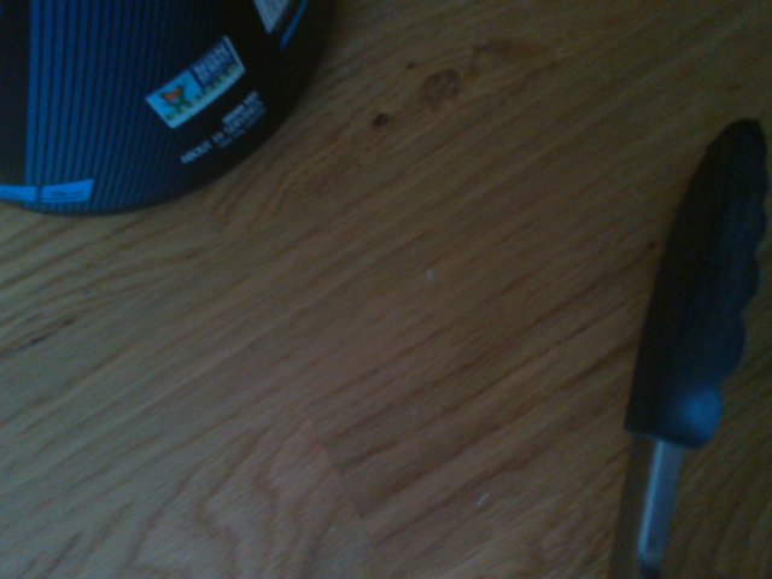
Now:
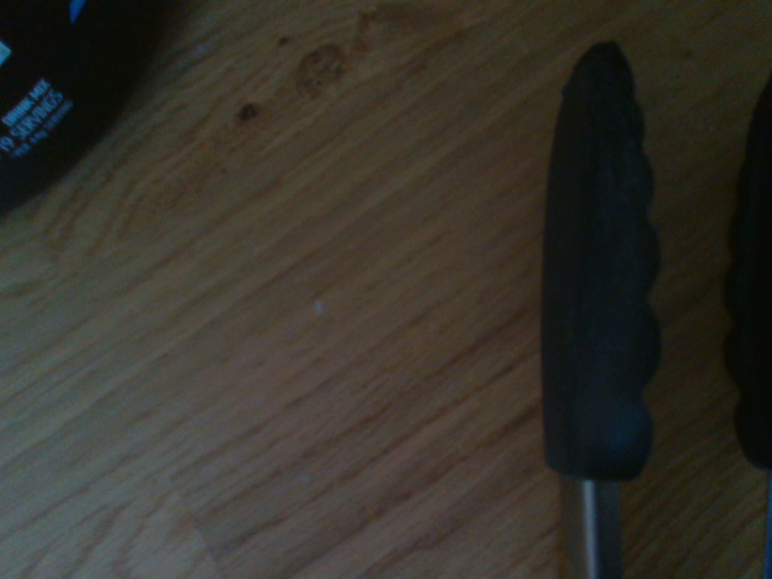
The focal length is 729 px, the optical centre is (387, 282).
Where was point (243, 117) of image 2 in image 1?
[376, 124]
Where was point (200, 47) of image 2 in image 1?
[344, 68]
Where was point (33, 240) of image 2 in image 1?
[205, 213]
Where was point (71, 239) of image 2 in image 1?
[236, 213]
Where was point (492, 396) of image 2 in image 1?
[570, 352]
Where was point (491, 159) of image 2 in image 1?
[574, 163]
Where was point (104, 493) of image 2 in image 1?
[253, 414]
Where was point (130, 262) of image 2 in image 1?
[282, 233]
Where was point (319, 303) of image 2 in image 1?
[430, 272]
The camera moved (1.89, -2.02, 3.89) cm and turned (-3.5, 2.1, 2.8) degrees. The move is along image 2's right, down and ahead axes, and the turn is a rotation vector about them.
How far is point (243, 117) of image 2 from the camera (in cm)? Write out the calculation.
Match in image 1: (376, 124)
Lens distortion: small
Without the rotation = (376, 124) rotated by (3.5, -2.1, -2.8) degrees = (340, 78)
Parallax in x = 340 - 243 = 97 px
Pixels from centre = 340 - 387 = -47 px
Depth = (focal length * move right - pixels from centre * move ahead) / parallax = (729 * 1.89 - (-47) * 3.89) / 97 = (1377.81 - (-182.83)) / 97 = 1560.64 / 97 = 16.1 cm
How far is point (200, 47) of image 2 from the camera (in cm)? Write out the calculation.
Match in image 1: (344, 68)
Lens distortion: small
Without the rotation = (344, 68) rotated by (3.5, -2.1, -2.8) degrees = (304, 21)
Parallax in x = 304 - 200 = 104 px
Pixels from centre = 304 - 387 = -83 px
Depth = (focal length * move right - pixels from centre * move ahead) / parallax = (729 * 1.89 - (-83) * 3.89) / 104 = (1377.81 - (-322.87)) / 104 = 1700.68 / 104 = 16.4 cm
